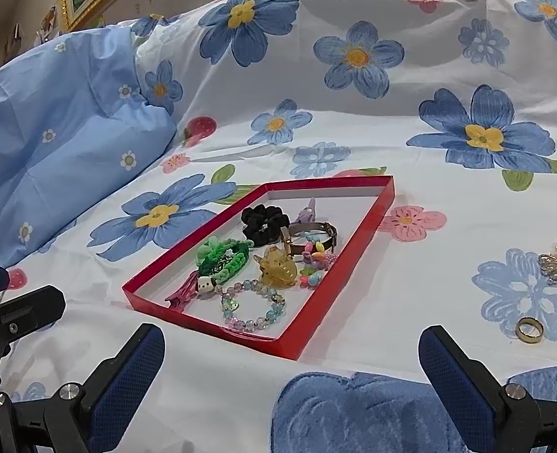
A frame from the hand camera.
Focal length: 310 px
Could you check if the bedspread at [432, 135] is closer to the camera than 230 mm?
Nope.
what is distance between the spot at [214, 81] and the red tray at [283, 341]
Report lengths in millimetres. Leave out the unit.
690
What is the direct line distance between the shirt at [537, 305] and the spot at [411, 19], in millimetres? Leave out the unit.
Not visible.
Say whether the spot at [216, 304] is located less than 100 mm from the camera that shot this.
Nope.
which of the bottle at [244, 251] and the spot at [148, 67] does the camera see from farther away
Not in frame.
